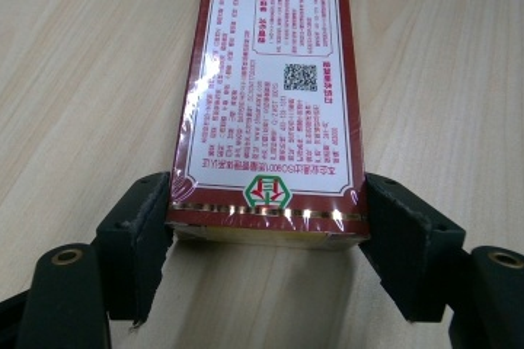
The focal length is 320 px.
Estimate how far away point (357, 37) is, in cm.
14.7
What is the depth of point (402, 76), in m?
0.14
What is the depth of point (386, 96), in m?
0.14
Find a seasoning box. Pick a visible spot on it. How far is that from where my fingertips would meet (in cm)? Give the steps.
Where the fingertips would meet: pixel (262, 195), depth ~ 11.4 cm
Seasoning box: pixel (268, 169), depth ~ 8.5 cm
Forward = object depth - fingertip depth = 8.5 - 11.4 = -2.9 cm
Right of the fingertips ~ -0.1 cm
Down from the fingertips ~ -0.9 cm
Straight-line distance = sqrt(forward**2 + right**2 + down**2) = sqrt((-2.9)**2 + (-0.1)**2 + (-0.9)**2) = 3.0 cm
